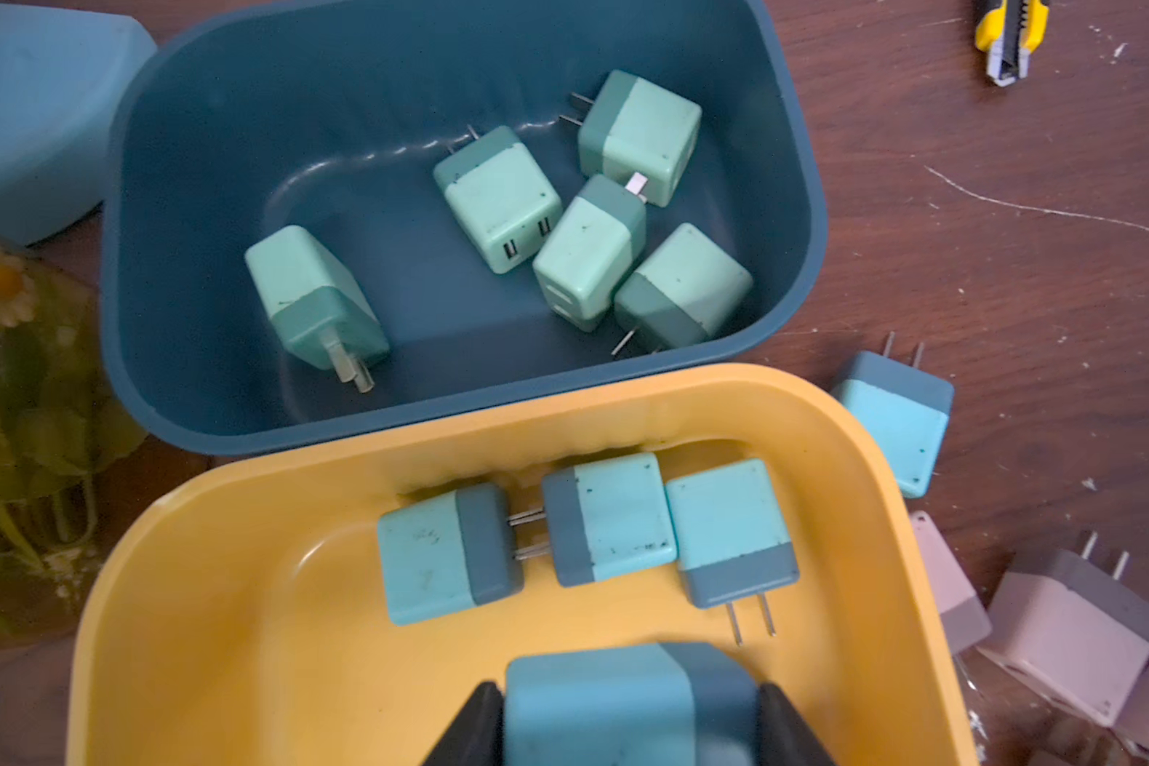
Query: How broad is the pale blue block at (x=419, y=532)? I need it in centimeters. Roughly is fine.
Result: about 3 cm
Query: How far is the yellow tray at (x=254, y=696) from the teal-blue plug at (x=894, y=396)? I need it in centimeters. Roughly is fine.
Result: about 27 cm
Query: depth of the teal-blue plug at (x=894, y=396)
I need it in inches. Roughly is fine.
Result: about 8 in
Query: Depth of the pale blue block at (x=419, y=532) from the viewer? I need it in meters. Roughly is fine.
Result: about 0.18 m
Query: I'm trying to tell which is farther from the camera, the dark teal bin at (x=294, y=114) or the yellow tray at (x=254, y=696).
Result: the dark teal bin
